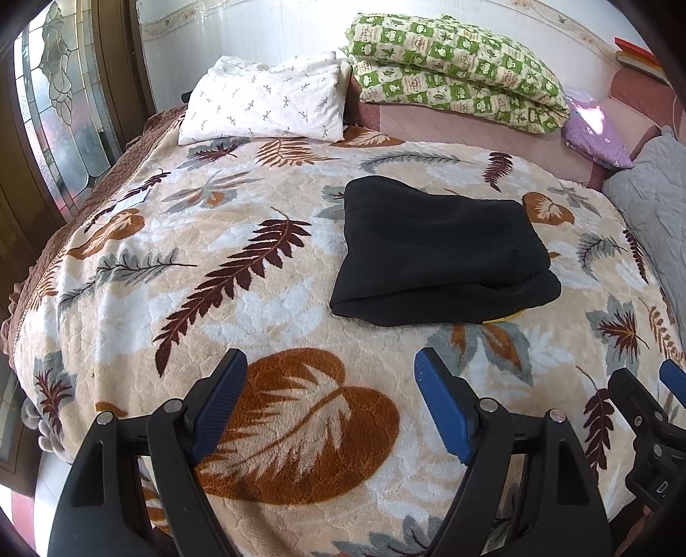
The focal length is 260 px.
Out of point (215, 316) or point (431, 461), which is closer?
point (431, 461)

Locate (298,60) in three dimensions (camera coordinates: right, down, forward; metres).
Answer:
(-0.087, -0.604, 0.530)

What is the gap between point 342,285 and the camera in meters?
0.208

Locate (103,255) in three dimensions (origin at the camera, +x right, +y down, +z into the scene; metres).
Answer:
(-0.307, -0.036, 0.258)

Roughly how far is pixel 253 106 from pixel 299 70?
6.31 inches

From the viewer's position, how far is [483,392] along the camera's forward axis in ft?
0.545

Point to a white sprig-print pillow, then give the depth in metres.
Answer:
(266, 103), 0.451 metres

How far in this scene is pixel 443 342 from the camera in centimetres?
20.1

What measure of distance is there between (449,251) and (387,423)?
0.138 metres

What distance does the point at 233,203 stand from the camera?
13.26 inches

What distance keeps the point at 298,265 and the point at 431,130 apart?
504 mm

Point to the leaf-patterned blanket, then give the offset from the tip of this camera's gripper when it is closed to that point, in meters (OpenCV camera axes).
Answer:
(266, 275), offset (-0.061, -0.041, 0.118)

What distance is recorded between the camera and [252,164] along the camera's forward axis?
0.442 m

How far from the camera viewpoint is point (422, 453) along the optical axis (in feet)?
0.459

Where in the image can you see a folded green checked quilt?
(455, 65)

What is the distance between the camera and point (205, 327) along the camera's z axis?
0.671 feet

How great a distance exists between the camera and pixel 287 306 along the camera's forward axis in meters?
0.225

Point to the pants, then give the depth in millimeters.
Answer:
(442, 258), 190 millimeters

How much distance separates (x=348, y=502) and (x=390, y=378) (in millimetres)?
95

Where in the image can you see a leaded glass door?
[56, 95]

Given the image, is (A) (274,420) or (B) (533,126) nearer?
(A) (274,420)

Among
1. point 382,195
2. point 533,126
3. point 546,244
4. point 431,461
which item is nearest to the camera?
point 431,461
